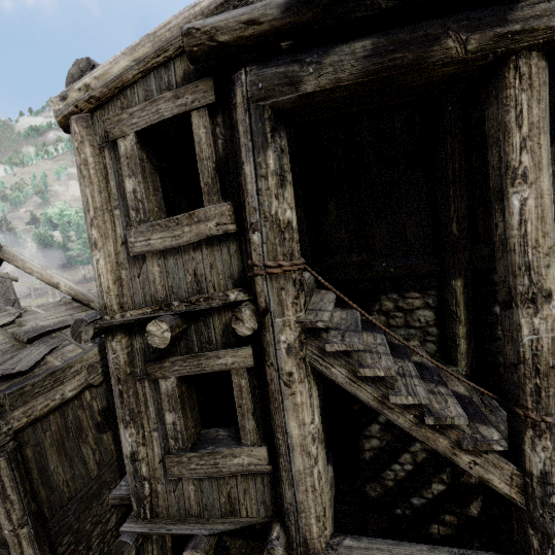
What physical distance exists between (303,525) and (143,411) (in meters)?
2.34

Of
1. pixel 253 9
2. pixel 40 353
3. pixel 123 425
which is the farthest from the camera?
pixel 40 353

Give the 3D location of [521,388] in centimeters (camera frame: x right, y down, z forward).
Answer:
(221, 102, 305)

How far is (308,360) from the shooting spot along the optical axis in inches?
137

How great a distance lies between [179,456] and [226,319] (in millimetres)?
1855

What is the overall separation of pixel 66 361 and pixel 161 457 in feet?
16.4

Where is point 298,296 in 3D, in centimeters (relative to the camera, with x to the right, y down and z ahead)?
(20, 20, 342)

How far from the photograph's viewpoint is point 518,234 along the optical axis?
289 centimetres

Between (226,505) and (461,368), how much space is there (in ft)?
12.9

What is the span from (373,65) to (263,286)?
2167 millimetres

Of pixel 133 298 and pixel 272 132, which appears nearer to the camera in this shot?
pixel 272 132

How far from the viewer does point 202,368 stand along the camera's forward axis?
12.5 ft

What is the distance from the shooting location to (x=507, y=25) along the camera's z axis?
269 centimetres

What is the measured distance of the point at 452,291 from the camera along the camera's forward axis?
16.4 ft

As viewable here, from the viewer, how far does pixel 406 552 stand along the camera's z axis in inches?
137

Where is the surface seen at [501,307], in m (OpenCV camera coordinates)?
(2.07, 0.29, 3.13)

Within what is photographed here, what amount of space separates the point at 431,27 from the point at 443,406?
3.37 metres

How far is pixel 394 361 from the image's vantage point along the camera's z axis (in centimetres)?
402

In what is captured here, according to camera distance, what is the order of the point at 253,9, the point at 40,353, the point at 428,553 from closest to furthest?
the point at 253,9
the point at 428,553
the point at 40,353

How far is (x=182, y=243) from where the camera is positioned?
370 centimetres

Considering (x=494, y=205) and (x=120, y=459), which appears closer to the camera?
(x=494, y=205)

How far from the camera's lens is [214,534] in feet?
12.6

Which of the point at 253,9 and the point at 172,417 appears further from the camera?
the point at 172,417
